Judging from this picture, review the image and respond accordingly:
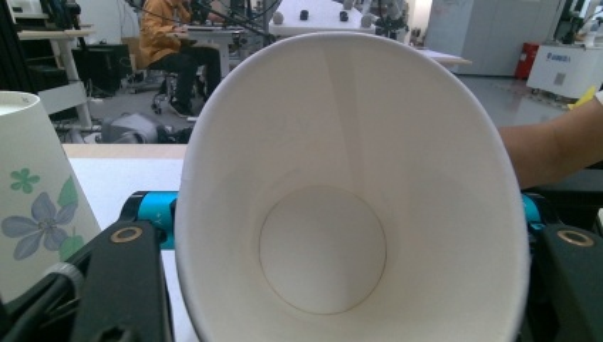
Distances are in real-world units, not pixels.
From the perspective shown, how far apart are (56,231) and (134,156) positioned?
45.6 centimetres

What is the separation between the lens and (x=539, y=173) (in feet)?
1.16

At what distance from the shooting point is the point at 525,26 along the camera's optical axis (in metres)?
4.21

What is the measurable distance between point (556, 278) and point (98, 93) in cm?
377.9

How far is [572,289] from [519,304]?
11mm

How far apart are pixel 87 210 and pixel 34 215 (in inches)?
0.98

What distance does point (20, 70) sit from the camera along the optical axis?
1067 millimetres

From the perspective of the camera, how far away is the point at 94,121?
2.42m

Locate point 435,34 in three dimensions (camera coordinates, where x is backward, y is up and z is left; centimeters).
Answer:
(-456.0, 202.2, -199.3)

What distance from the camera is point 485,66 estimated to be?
14.650 ft

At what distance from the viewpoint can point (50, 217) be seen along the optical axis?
0.11 m

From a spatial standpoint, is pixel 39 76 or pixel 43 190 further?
pixel 39 76

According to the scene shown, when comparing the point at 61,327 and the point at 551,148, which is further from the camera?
the point at 551,148

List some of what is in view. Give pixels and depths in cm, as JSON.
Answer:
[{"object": "cup", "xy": [33, 207], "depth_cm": 10.7}]

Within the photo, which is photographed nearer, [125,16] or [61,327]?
[61,327]

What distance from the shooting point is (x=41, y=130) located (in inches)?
4.34

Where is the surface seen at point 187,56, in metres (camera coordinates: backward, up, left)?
(-2.356, 0.879, 0.879)

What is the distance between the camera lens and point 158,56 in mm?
2344
